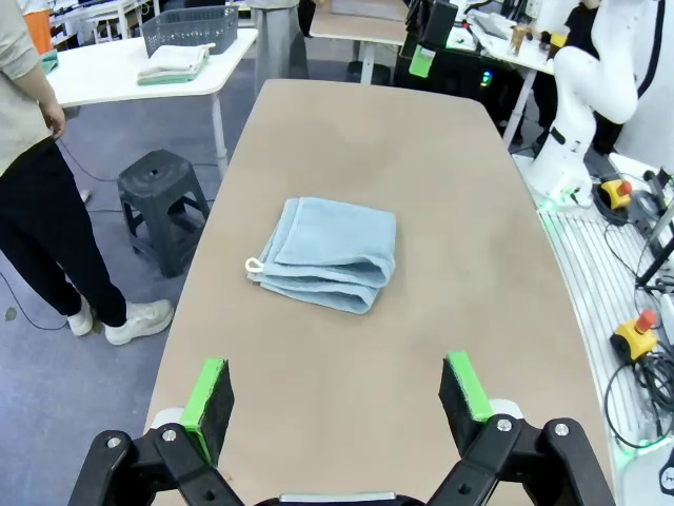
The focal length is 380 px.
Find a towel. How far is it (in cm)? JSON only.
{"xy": [326, 257], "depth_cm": 55.5}
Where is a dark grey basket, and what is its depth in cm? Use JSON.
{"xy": [200, 25], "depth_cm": 101.0}
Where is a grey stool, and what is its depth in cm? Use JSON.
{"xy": [155, 185], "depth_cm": 130.0}
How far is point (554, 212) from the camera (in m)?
0.884
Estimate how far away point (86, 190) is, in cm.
191.1
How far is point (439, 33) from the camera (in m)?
0.374
